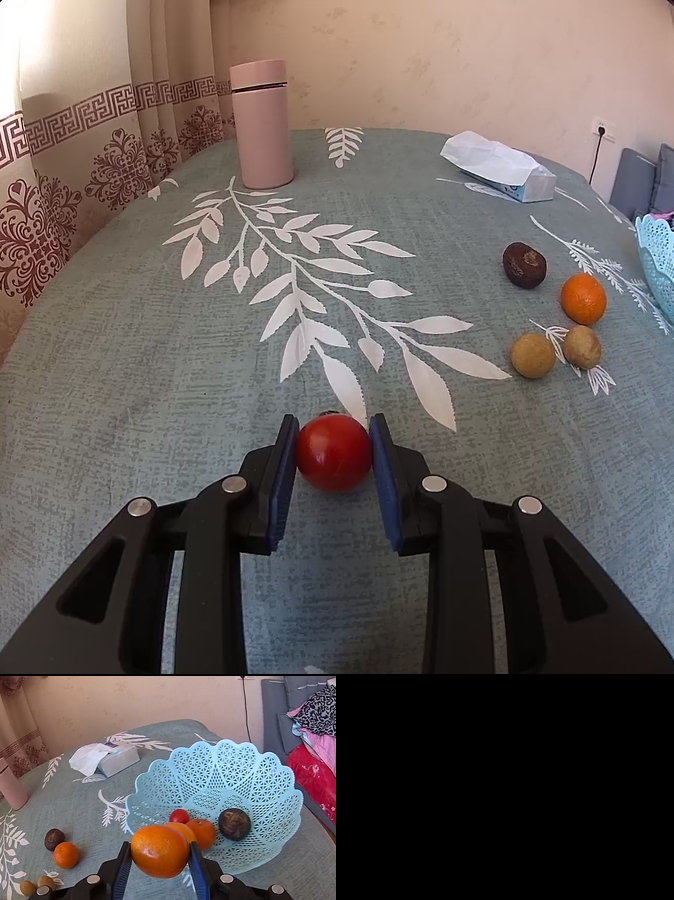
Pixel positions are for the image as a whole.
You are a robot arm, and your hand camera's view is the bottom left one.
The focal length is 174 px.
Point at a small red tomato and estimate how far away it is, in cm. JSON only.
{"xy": [179, 816], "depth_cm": 21.8}
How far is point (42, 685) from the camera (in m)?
0.745
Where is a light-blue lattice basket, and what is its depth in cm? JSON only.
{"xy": [231, 771], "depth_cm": 25.5}
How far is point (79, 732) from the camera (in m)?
1.008
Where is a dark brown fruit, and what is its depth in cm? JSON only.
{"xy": [234, 823], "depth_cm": 18.4}
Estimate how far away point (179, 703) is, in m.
1.025
